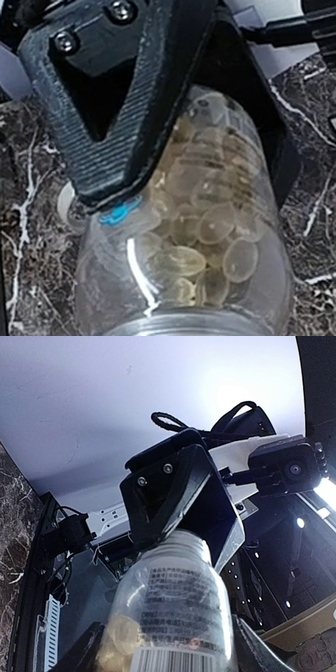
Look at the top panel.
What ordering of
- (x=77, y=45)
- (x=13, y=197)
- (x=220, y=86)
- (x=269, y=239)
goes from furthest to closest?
1. (x=13, y=197)
2. (x=220, y=86)
3. (x=77, y=45)
4. (x=269, y=239)

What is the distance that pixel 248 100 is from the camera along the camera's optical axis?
175mm

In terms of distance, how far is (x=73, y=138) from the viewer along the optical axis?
4.78 inches

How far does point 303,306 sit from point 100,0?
0.381m

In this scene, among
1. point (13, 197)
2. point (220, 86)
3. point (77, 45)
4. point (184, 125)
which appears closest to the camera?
point (184, 125)

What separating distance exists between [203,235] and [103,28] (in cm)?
7.7

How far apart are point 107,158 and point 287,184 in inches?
3.68

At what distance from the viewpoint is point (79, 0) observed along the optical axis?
0.153m

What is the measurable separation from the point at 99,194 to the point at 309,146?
50.4 cm

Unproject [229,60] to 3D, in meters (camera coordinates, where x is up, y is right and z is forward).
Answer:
(0.037, 0.021, 0.166)

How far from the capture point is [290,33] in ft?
0.557

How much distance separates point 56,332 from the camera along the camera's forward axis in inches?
18.07

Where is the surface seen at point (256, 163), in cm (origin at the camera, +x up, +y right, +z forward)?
(0.1, 2.3, 12.6)

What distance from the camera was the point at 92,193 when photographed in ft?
0.351

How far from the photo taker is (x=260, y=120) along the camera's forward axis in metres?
0.179

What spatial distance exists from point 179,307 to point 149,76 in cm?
5.8

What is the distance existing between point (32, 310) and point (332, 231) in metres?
0.321

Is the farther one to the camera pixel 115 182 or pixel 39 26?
pixel 39 26

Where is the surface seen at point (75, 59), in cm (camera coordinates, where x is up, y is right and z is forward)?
(3.4, -2.9, 15.0)

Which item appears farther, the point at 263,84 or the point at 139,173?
the point at 263,84

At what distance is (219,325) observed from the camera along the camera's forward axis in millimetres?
84

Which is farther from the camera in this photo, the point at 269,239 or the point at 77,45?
the point at 77,45

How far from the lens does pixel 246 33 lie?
182 millimetres
